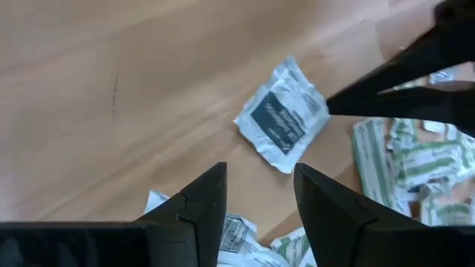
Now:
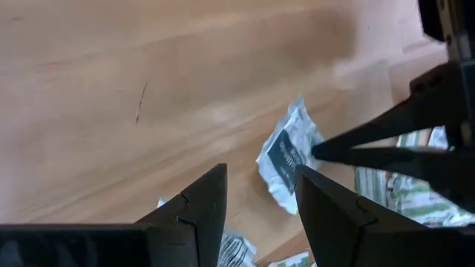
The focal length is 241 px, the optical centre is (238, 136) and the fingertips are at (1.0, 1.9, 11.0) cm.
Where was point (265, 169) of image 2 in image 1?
[249, 130]
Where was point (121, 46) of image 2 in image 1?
[82, 40]
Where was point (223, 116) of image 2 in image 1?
[203, 99]
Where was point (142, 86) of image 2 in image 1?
[112, 79]
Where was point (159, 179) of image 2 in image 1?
[149, 170]
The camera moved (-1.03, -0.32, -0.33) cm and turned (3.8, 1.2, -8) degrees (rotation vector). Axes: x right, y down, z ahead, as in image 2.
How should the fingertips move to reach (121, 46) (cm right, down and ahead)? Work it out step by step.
Match in image 1: (82, 40)
Lens distortion: small
Corrected for the turn = (82, 40) rotated by (-3.8, -1.2, 8) degrees = (93, 36)
Shift in x = 93 - 121 = -28 px
Pixels from centre = 93 - 238 = -145 px
Depth = (focal length × move right - pixels from centre × move ahead) / shift = (241 × (-1.03) - (-145) × (-0.33)) / (-28) = (-248.23 - 47.85) / (-28) = -296.08 / (-28) = 10.6 cm
Right of the camera = (x - centre x) × depth / focal length = (121 - 238) × 10.6 / 241 = -5.1 cm
Down from the camera = (y - centre y) × depth / focal length = (46 - 136) × 10.6 / 241 = -4.0 cm
From the fingertips = (right, down, depth) - fingertips = (-5.1, -4.0, 10.6) - (1.0, 1.9, 11.0) = (-6.1, -5.9, -0.4) cm
Is that point where the fingertips would close? no
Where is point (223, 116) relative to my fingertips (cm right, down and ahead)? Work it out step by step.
Match in image 1: (203, 99)
Lens distortion: small
Corrected for the turn = (203, 99) rotated by (-3.8, -1.2, 8) degrees = (203, 110)
Shift in x = 203 - 223 = -20 px
Pixels from centre = 203 - 238 = -35 px
Depth = (focal length × move right - pixels from centre × move ahead) / shift = (241 × (-1.03) - (-35) × (-0.33)) / (-20) = (-248.23 - 11.55) / (-20) = -259.78 / (-20) = 13.0 cm
Right of the camera = (x - centre x) × depth / focal length = (223 - 238) × 13.0 / 241 = -0.8 cm
Down from the camera = (y - centre y) × depth / focal length = (116 - 136) × 13.0 / 241 = -1.1 cm
From the fingertips = (right, down, depth) - fingertips = (-0.8, -1.1, 13.0) - (1.0, 1.9, 11.0) = (-1.8, -3.0, 2.0) cm
Is that point where the fingertips would close? no
